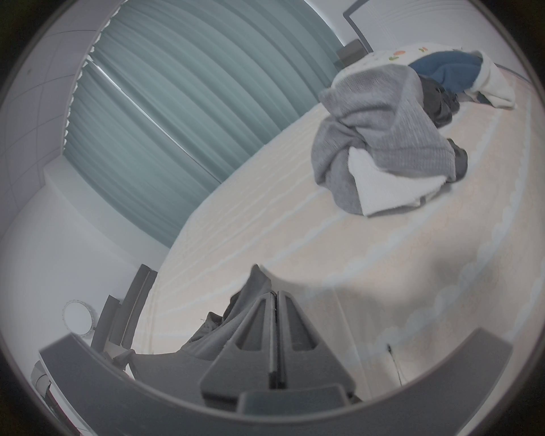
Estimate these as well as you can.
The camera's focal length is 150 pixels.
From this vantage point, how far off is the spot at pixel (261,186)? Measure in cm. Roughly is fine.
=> The spot at pixel (261,186) sits about 47 centimetres away.
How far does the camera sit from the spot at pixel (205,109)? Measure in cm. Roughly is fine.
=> Its depth is about 102 centimetres.
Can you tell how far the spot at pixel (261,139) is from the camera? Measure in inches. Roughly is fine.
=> Its depth is about 48 inches.
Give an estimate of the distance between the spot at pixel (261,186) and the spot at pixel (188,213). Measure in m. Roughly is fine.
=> About 1.62 metres.
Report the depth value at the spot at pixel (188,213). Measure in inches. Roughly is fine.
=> Its depth is about 68 inches.
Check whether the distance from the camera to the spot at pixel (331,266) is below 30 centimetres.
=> yes
